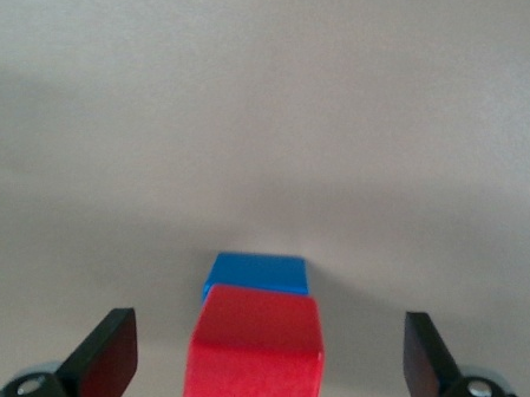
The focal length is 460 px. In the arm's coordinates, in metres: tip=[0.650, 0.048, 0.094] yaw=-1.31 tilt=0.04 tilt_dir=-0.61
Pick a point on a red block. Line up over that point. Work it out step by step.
Red block: pixel (256, 346)
Spot straight below the gripper: (279, 247)
Error right in the picture ≈ -0.007 m
Error up in the picture ≈ -0.010 m
Picture right, in the arm's axes = (cos(yaw), sin(yaw)) = (cos(-1.31), sin(-1.31)) = (0.258, -0.966)
Picture up, in the arm's axes = (-sin(yaw), cos(yaw)) = (0.966, 0.258)
Move = error right × picture right + error up × picture up = -0.007 × (0.258, -0.966) + (-0.010) × (0.966, 0.258) = (-0.011, 0.004) m
New position = tip + move = (0.650, 0.048) + (-0.011, 0.004) = (0.639, 0.052) m
Distance to move = √((-0.011)² + 0.004²) = 0.012 m
Lined up already (within 0.02 m)? 0.012 < 0.02, so yes
